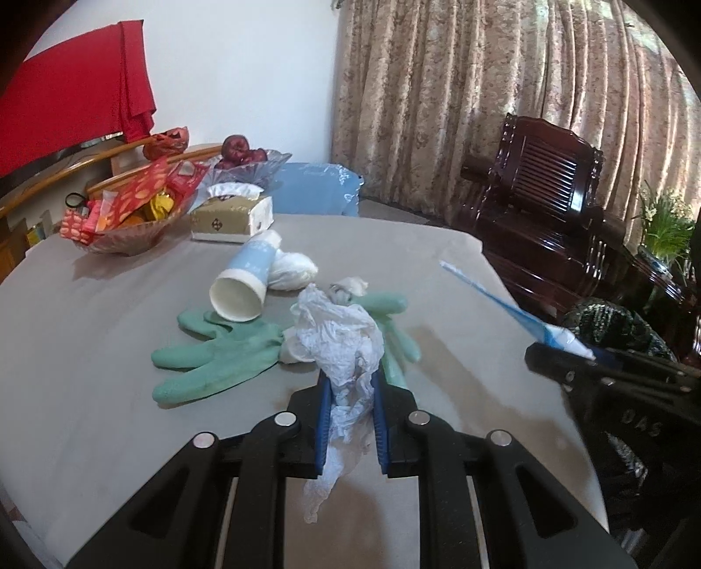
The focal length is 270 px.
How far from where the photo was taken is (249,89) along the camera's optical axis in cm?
136.8

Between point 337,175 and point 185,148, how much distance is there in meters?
0.867

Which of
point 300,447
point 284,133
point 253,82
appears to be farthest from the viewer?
point 284,133

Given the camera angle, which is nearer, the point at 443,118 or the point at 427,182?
the point at 443,118

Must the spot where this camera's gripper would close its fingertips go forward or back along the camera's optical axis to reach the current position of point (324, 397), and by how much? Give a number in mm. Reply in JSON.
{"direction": "back", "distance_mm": 37}

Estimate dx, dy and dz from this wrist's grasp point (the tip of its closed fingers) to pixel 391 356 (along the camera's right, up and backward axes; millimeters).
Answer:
(32, -11, -77)

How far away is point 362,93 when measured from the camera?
1.808 m

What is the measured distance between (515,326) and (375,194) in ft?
6.981

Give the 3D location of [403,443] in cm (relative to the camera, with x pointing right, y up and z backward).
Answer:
(1.6, -4.4, -7.2)

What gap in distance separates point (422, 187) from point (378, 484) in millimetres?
2102

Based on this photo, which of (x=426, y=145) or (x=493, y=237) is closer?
(x=493, y=237)

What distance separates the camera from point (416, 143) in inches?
69.72

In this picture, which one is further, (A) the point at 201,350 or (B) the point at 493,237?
(B) the point at 493,237

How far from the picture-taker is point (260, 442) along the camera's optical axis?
6.7cm

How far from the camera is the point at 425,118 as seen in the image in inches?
64.04

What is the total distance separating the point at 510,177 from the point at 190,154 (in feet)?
5.896

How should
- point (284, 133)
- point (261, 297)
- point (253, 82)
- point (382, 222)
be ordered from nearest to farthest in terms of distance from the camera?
point (261, 297)
point (382, 222)
point (253, 82)
point (284, 133)

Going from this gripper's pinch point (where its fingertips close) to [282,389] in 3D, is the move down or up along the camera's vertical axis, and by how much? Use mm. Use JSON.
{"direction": "down", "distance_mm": 37}

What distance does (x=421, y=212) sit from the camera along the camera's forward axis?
6.638ft

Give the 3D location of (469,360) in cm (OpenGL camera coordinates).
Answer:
(11.4, -5.9, -23.4)

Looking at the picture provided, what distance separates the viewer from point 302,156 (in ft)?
6.972

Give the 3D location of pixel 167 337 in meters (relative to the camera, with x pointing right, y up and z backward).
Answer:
(-0.186, -0.040, -0.224)

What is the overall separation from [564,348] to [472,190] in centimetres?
123.2

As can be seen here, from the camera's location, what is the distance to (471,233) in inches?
44.64

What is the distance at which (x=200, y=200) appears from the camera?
366 mm

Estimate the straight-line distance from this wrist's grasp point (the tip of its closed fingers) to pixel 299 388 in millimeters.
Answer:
88

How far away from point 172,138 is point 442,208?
187.2 cm
